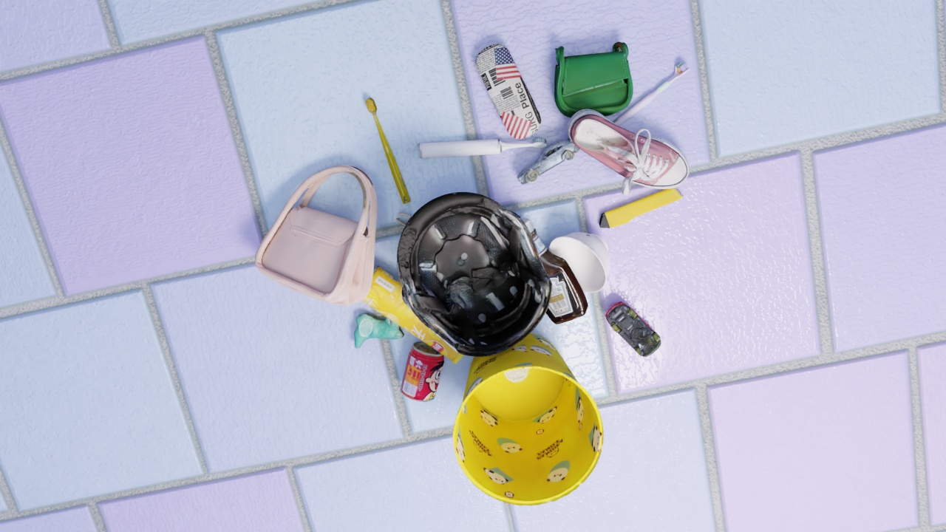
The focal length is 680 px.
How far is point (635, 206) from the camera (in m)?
1.19
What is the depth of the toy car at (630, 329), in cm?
122.9
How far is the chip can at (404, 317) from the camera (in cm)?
119.7
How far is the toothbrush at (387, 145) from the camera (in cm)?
117.4
